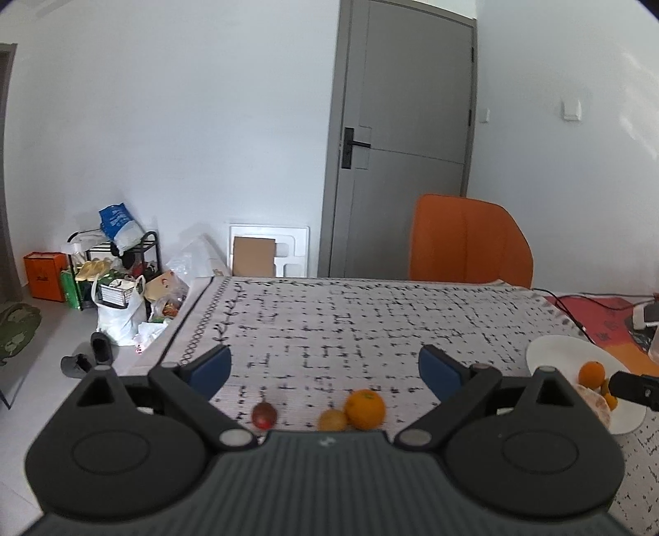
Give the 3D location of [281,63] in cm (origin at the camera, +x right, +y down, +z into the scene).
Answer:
(-24.8, -117.0, 138.2)

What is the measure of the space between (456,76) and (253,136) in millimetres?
1281

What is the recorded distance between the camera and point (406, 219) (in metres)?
1.777

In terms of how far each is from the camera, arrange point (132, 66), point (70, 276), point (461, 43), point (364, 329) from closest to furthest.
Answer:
point (364, 329) → point (132, 66) → point (461, 43) → point (70, 276)

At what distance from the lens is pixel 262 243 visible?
5.594ft

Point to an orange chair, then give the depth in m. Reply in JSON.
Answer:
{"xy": [470, 241], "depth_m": 0.869}

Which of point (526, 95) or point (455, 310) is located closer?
point (455, 310)

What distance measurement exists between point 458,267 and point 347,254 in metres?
1.017

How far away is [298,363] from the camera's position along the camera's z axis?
338 millimetres

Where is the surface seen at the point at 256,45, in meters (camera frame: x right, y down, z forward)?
(-0.394, -1.285, 1.324)

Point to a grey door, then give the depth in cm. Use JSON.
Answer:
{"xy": [404, 136], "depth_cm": 159.1}

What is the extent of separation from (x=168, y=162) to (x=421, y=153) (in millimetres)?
1484

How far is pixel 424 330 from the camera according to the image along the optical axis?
42.3 centimetres

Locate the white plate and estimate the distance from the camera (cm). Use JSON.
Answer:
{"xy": [552, 355], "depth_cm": 32.9}

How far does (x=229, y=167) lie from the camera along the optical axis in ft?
5.196

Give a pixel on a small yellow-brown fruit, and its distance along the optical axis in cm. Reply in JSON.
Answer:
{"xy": [333, 419], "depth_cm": 24.3}

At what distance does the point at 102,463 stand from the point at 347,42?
1.882 meters

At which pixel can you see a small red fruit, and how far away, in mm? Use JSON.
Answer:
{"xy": [264, 414], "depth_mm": 241}

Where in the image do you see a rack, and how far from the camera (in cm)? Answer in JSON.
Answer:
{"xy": [152, 241], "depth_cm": 162.2}

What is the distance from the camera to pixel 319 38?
4.384 feet

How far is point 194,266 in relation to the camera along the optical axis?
1.538 meters

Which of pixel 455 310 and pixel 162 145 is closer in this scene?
pixel 455 310

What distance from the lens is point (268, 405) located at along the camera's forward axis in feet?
0.818
